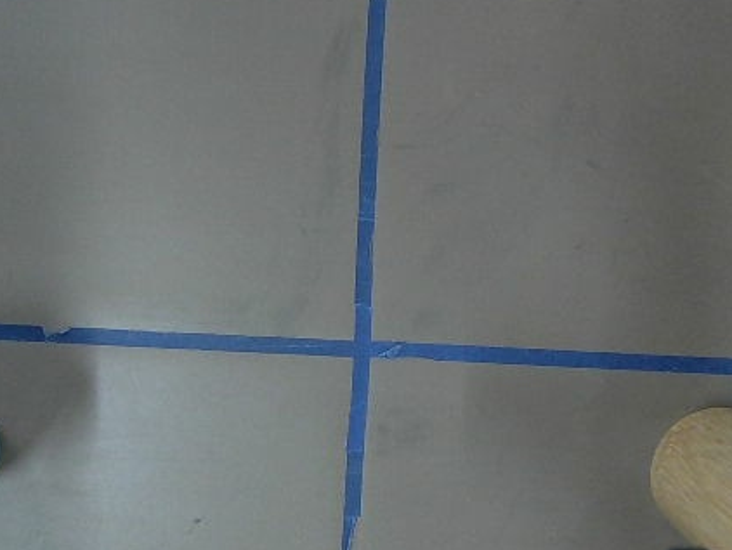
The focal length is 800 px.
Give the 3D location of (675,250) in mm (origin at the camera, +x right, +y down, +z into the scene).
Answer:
(181, -14, 471)

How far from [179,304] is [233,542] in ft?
0.487

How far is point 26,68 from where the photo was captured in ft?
1.530

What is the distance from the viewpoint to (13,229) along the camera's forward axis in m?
0.474

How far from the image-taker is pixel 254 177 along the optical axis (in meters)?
0.470

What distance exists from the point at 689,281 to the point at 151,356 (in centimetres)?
32.1

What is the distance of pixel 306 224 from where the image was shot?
472mm

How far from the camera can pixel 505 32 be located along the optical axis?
462 mm

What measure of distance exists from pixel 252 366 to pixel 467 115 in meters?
0.195

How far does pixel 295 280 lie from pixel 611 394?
20.0 cm

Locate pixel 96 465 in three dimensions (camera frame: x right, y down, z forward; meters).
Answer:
(-0.163, 0.116, 0.485)

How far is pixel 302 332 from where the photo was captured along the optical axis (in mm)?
477

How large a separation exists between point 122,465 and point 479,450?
21.6 centimetres

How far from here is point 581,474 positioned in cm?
48.2

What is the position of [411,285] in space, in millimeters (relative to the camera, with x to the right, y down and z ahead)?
(27, 6, 474)

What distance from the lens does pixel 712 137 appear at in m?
0.466

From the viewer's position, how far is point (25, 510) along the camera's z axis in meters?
0.488

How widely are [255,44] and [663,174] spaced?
24.9 cm
